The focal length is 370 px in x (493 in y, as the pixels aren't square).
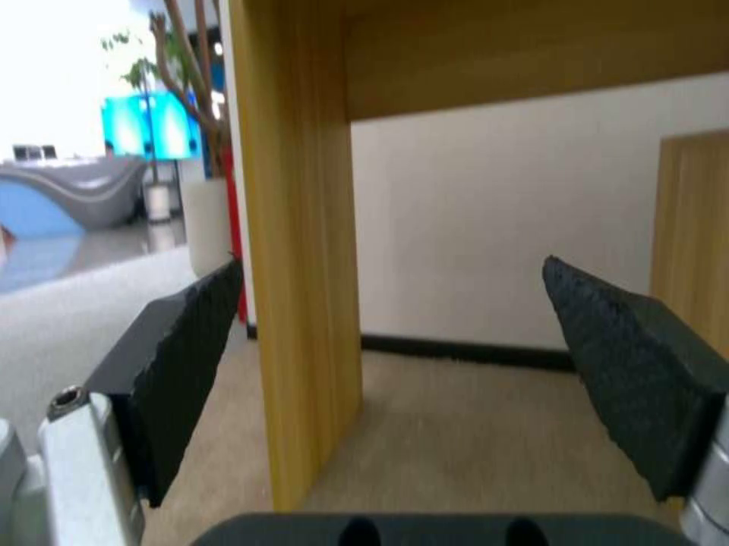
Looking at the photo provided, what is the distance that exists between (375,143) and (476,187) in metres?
0.325

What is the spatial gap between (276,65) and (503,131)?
667mm

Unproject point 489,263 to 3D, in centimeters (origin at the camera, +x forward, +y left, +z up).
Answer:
(106.8, -35.9, 2.5)

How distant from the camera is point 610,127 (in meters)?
0.918

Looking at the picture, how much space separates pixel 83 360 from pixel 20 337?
0.576 meters

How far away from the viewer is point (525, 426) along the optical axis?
82.7cm

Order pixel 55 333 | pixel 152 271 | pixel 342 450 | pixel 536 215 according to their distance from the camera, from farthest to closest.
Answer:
pixel 152 271, pixel 55 333, pixel 536 215, pixel 342 450

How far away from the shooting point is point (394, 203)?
1.154m

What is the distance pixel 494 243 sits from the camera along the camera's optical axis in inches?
41.62

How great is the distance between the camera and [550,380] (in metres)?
0.981

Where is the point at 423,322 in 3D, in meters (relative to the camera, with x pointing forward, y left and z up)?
(1.161, -0.182, -0.112)

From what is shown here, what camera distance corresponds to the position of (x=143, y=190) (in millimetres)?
6061

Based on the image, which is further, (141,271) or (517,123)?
(141,271)

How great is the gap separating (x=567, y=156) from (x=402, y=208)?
461 millimetres

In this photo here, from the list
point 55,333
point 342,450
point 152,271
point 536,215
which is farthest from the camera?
point 152,271

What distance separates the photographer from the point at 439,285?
3.708 ft

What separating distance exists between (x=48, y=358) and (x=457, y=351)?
5.010 ft

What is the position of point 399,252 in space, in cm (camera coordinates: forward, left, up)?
(116.6, -10.8, 5.3)

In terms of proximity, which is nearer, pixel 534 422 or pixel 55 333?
pixel 534 422

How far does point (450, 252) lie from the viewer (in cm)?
110.6

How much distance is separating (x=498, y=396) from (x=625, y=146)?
0.568 meters

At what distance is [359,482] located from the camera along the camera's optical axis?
722 millimetres

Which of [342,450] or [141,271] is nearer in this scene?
[342,450]
